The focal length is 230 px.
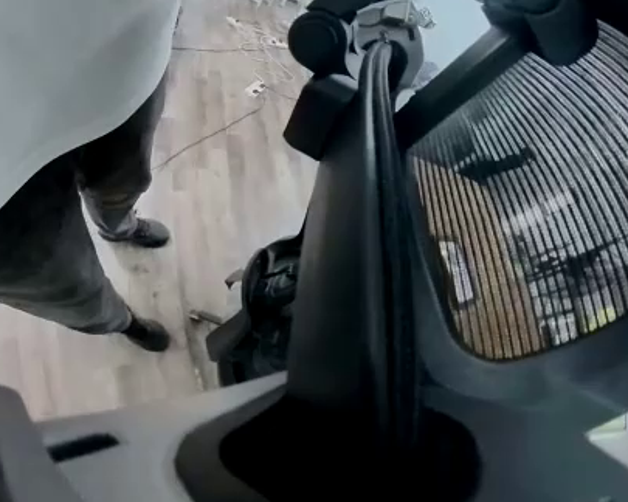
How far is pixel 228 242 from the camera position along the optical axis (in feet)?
3.686

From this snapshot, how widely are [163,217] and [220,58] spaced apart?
5.077 feet

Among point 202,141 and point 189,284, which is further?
point 202,141

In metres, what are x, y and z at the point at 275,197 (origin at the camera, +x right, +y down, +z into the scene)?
(-0.230, -0.314, 1.363)

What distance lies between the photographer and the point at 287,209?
1.376 m

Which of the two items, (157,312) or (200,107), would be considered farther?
(200,107)

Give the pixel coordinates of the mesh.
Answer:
[569,205]

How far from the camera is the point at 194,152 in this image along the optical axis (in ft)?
3.911

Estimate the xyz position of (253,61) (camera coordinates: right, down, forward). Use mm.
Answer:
(-578, -1702, 1776)

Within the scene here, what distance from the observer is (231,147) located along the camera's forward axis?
1.330 metres

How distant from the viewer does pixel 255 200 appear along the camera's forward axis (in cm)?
128.6

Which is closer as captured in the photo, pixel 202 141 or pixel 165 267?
pixel 165 267

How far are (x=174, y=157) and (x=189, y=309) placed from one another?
2.596 feet

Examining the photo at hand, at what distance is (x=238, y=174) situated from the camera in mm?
1288

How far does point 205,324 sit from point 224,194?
0.661m

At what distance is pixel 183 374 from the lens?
815mm

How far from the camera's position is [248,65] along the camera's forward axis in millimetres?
1719

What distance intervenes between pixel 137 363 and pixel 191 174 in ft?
2.990
